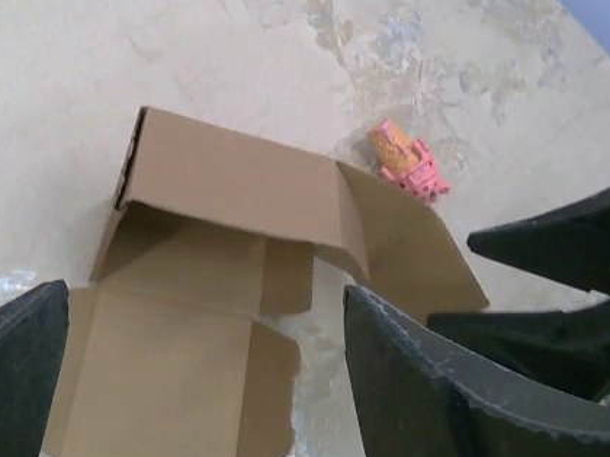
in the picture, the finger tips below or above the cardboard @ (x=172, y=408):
above
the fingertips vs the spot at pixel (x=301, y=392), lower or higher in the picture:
higher
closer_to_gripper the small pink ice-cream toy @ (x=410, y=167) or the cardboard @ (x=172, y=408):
the cardboard
